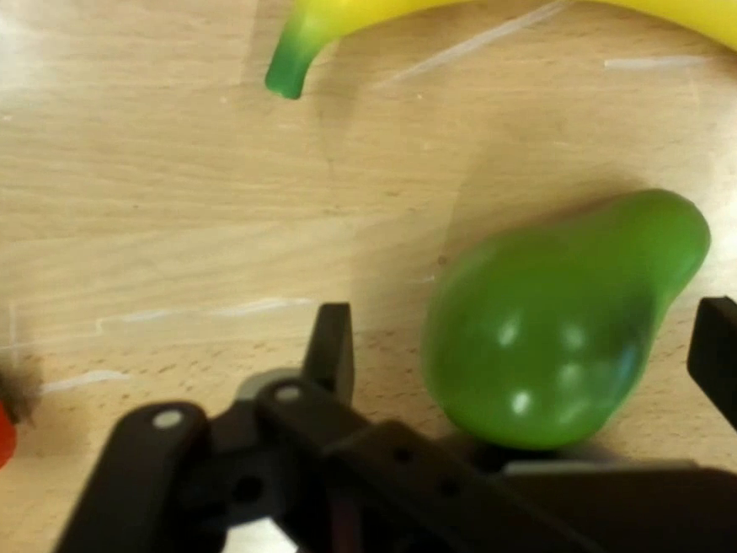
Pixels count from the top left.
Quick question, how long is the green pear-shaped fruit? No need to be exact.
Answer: 0.08 metres
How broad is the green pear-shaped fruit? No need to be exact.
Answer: 0.06 metres
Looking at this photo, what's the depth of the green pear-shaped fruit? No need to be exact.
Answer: 0.16 metres
